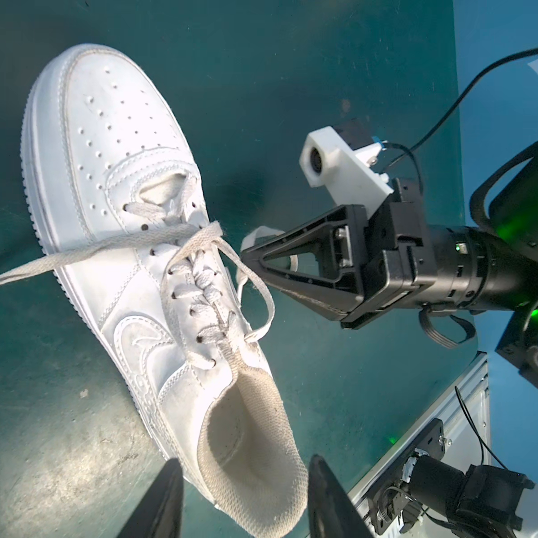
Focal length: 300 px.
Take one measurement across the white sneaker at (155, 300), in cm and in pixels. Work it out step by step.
True size ~ 8.8 cm
Opposite edges: (91, 329), (225, 270)
Size in the image = sqrt((225 - 91)**2 + (329 - 270)**2) = 146 px
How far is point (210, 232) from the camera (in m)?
0.165
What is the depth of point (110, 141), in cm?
16.0
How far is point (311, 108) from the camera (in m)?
0.311
